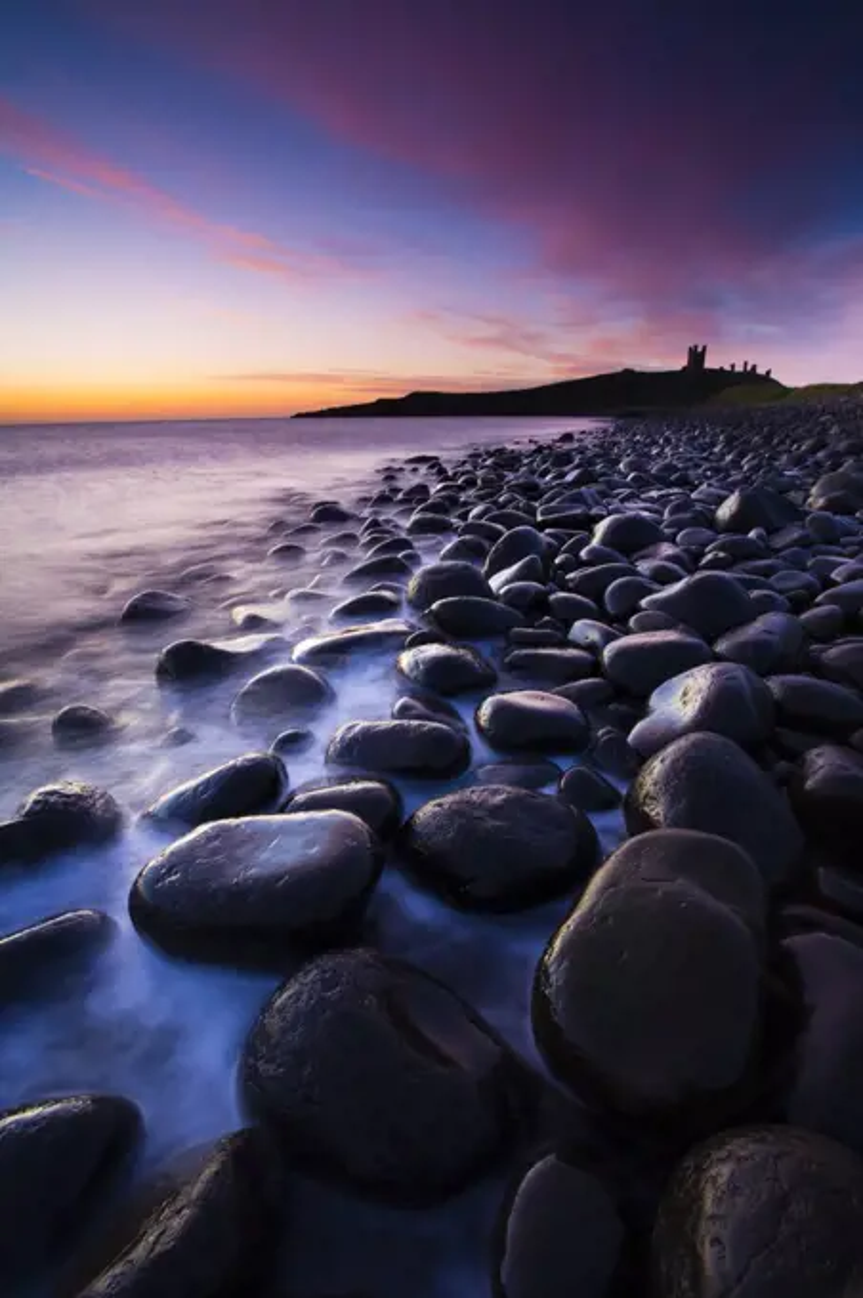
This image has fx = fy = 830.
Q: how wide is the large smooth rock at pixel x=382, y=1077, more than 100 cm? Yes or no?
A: No.
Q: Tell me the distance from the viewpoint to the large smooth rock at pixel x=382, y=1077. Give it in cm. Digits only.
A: 152.3
